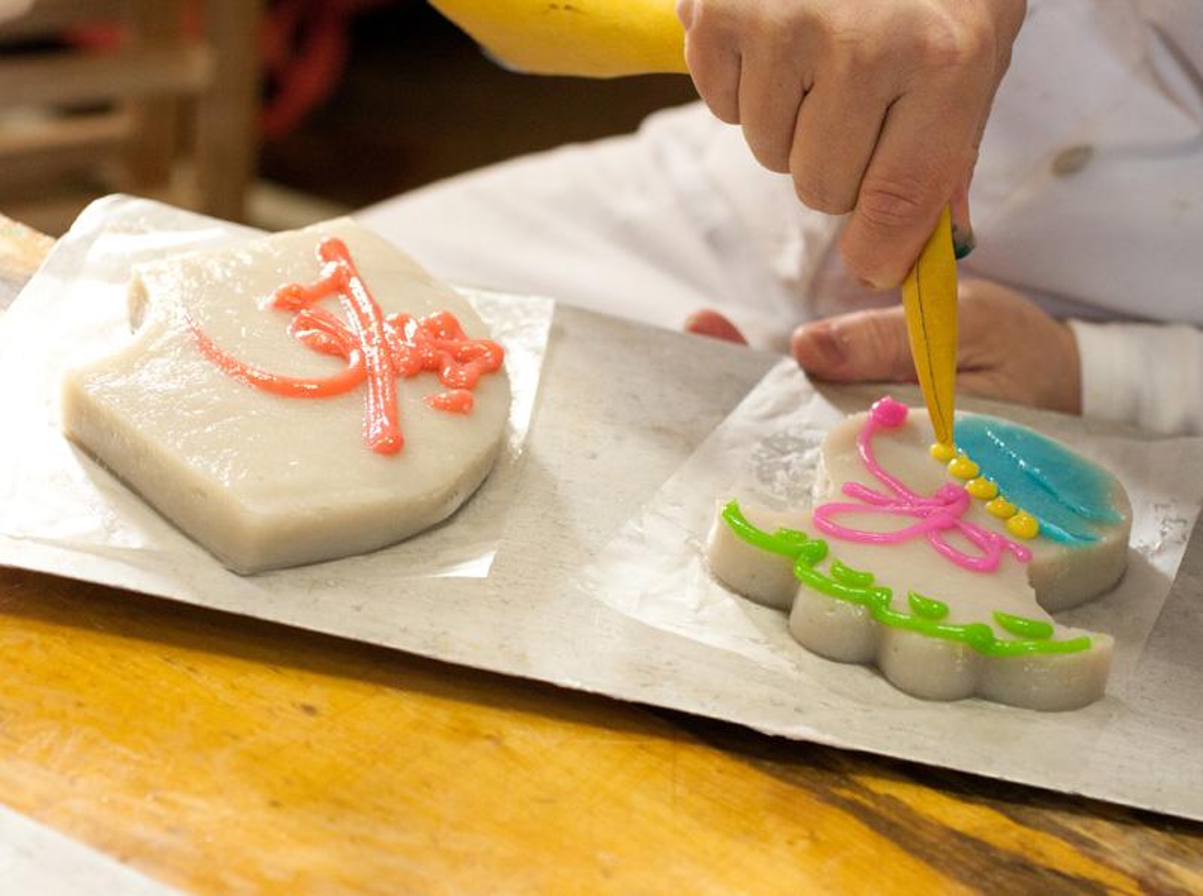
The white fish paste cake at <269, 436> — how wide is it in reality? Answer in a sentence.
Side to side, the width of the white fish paste cake at <269, 436> is about 130 millimeters.
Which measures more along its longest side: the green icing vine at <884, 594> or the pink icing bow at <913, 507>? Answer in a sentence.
Of the green icing vine at <884, 594> and the pink icing bow at <913, 507>, the bigger one in real life is the green icing vine.
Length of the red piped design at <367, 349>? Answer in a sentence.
The longest measurement of the red piped design at <367, 349> is around 97 millimeters.
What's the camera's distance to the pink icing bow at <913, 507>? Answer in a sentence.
Along the camera's viewing axis, the pink icing bow at <913, 507> is 738 millimeters out.
